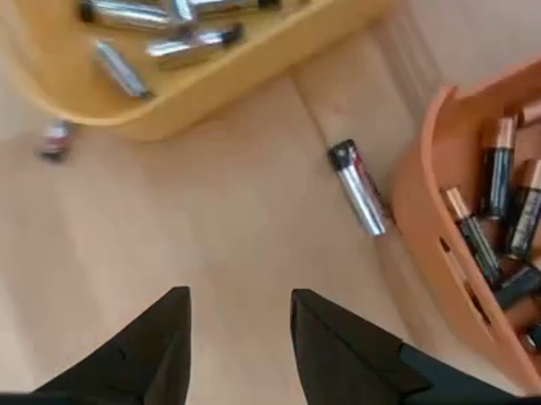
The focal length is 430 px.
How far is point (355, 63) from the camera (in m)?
0.230
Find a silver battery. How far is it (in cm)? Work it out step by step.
Position in the image: (345, 158)
Endpoints: (339, 145), (382, 234)
Span in pixels = sqrt((382 - 339)^2 + (234 - 145)^2) = 99 px
Actual span ≈ 5.0 cm
Depth = focal length * actual span / span in pixels = 430 * 5.0 / 99 = 21.7 cm
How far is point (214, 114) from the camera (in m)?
0.234
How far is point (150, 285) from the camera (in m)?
0.232
